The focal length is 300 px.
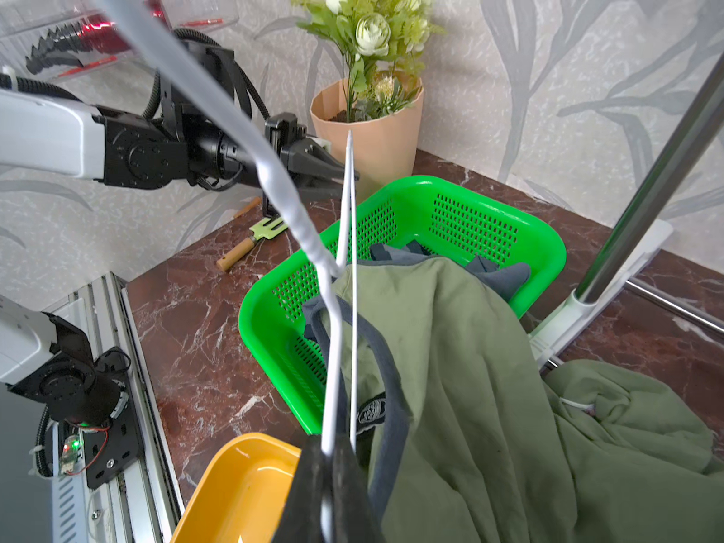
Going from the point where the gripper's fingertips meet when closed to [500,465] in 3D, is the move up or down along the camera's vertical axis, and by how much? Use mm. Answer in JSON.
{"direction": "down", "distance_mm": 99}

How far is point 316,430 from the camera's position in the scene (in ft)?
0.930

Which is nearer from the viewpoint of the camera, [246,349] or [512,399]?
[512,399]

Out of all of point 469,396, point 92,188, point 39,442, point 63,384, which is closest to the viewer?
point 469,396

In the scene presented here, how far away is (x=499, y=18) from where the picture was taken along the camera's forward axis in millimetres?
517

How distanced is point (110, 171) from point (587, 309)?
52.4cm

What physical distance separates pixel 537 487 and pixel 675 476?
3.71 inches

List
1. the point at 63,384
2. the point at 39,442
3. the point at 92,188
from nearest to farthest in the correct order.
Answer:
the point at 63,384
the point at 39,442
the point at 92,188

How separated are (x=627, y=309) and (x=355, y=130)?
1.431ft

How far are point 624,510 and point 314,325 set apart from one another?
307 mm

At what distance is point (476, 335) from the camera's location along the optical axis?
286 millimetres

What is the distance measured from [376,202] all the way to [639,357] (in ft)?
1.223

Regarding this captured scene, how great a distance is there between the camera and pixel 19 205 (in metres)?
0.457

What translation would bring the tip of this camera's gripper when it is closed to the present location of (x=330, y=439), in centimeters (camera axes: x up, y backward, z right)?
(0.8, 1.0, 0.2)

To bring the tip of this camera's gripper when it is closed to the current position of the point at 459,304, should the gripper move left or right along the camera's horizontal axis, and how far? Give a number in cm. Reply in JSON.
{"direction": "right", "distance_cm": 9.9}

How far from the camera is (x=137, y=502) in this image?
33.6 cm

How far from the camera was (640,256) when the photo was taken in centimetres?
44.0

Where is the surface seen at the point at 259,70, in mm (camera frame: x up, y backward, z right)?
(392, -620, -217)

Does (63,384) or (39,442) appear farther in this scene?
(39,442)

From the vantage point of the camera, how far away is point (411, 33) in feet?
1.524

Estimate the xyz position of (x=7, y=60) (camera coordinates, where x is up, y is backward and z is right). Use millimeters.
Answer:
(260, -347, -466)

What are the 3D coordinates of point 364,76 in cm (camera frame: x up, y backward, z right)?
(29.9, -50.8, 0.0)

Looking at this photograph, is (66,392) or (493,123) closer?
(66,392)

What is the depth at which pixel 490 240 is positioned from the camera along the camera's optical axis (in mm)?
473

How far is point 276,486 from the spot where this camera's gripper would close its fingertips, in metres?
0.311

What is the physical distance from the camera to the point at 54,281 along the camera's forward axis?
54.4 cm

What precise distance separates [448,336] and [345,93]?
0.464 metres
